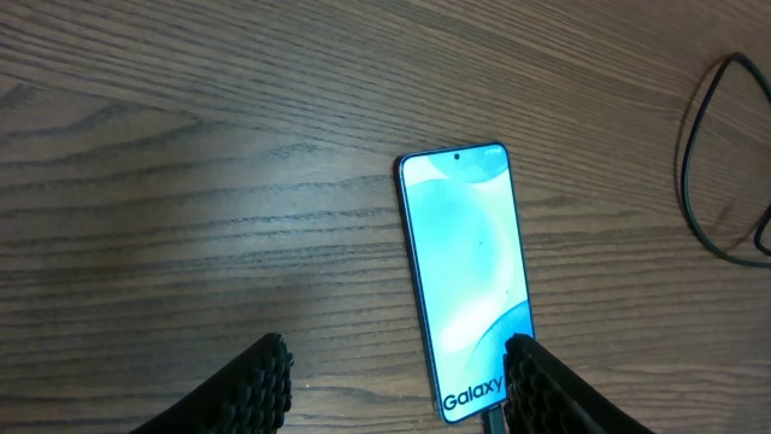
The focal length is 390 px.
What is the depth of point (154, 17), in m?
0.176
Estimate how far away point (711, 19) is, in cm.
34.5
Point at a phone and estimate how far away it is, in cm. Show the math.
Pixel: (453, 181)
Edge pixels: (449, 149), (489, 407)
Apparent size = sqrt((489 - 449)^2 + (407 - 149)^2) = 261 px
Real size ≈ 15.9 cm
Depth = focal length * real size / apparent size = 390 * 15.9 / 261 = 23.8 cm
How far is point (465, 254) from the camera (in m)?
0.231
